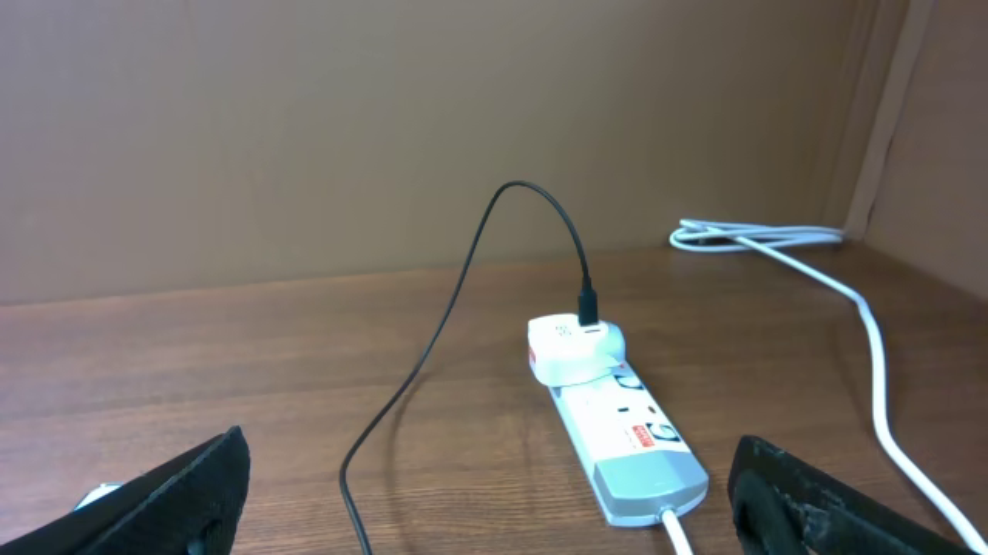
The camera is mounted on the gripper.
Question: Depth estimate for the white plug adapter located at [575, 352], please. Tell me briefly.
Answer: The camera is 35.6cm from the white plug adapter located at [575, 352].

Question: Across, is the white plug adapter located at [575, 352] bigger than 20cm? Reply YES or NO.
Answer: NO.

